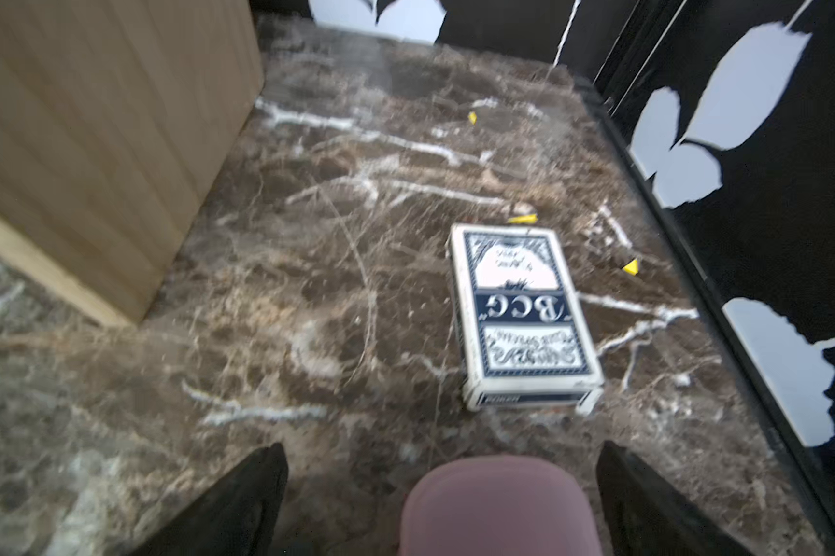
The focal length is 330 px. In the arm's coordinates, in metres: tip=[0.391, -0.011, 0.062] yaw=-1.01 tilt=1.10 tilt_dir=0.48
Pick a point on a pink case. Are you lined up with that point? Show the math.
Pink case: at (501, 509)
Where the gripper would land if lowered straight down: (422, 478)
Error right in the image ≈ 0.031 m
Error up in the image ≈ -0.010 m
Image right, in the arm's axes = (cos(yaw), sin(yaw)) = (cos(-1.01), sin(-1.01)) = (0.532, -0.847)
Image up, in the arm's axes = (-sin(yaw), cos(yaw)) = (0.847, 0.532)
Move = error right × image right + error up × image up = 0.031 × (0.532, -0.847) + (-0.010) × (0.847, 0.532) = (0.008, -0.032) m
Target = tip + move = (0.391, -0.011) + (0.008, -0.032) = (0.399, -0.043) m
Length of the move = √(0.008² + (-0.032)²) = 0.033 m
Lined up (within 0.02 m)? 0.033 ≥ 0.02, so no
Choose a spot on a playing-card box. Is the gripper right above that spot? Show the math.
Playing-card box: at (519, 317)
Where the gripper would land if lowered straight down: (422, 478)
Error right in the image ≈ 0.046 m
Error up in the image ≈ 0.066 m
Image right, in the arm's axes = (cos(yaw), sin(yaw)) = (cos(-1.01), sin(-1.01)) = (0.532, -0.847)
Image up, in the arm's axes = (-sin(yaw), cos(yaw)) = (0.847, 0.532)
Move = error right × image right + error up × image up = 0.046 × (0.532, -0.847) + 0.066 × (0.847, 0.532) = (0.080, -0.004) m
Target = tip + move = (0.391, -0.011) + (0.080, -0.004) = (0.471, -0.015) m
Length of the move = √(0.080² + (-0.004)²) = 0.080 m
Lined up (within 0.02 m)? 0.080 ≥ 0.02, so no
